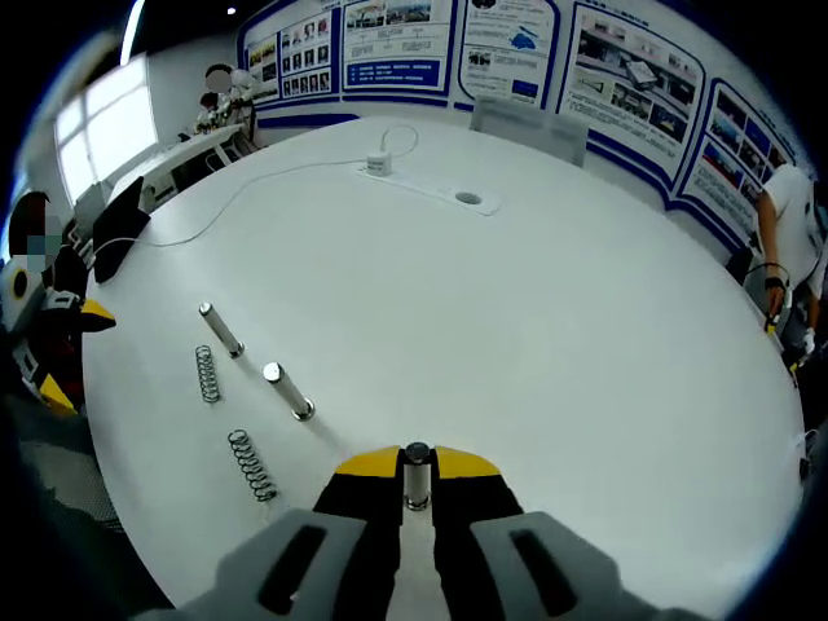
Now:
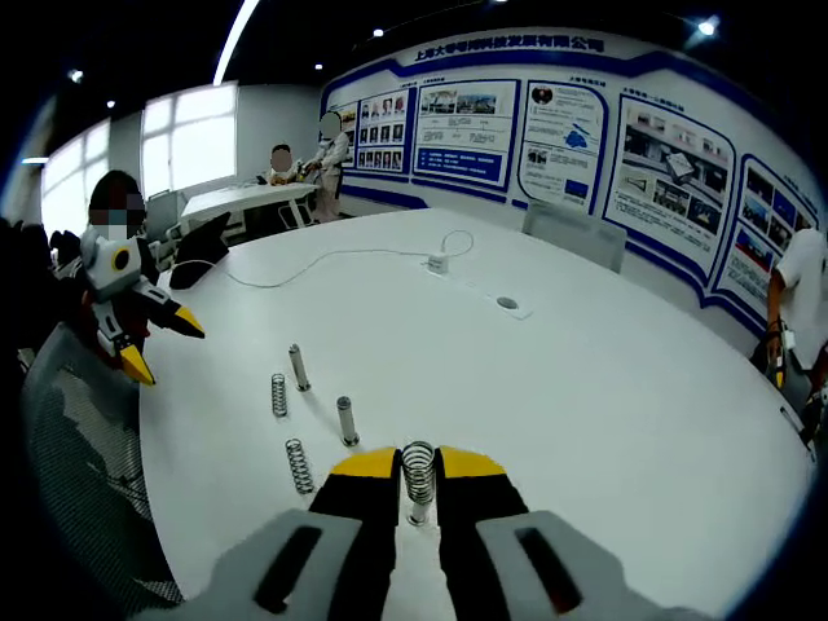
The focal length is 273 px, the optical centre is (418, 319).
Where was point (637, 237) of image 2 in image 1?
[594, 137]
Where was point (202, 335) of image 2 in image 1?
[114, 323]
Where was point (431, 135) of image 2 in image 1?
[360, 50]
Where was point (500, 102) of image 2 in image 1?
[435, 10]
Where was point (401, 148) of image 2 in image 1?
[328, 68]
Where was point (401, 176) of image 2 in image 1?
[331, 96]
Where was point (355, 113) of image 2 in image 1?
[274, 45]
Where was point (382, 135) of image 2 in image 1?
[306, 59]
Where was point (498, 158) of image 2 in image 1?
[436, 63]
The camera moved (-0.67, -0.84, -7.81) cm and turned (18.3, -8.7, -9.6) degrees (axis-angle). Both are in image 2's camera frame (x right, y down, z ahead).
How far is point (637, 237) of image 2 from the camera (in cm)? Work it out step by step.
Same point in image 1: (594, 137)
Lens distortion: too large to triangulate
Estimated depth ≈ 142.0 cm
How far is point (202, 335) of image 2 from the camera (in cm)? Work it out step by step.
Same point in image 1: (114, 323)
Lens distortion: too large to triangulate
Estimated depth ≈ 23.8 cm
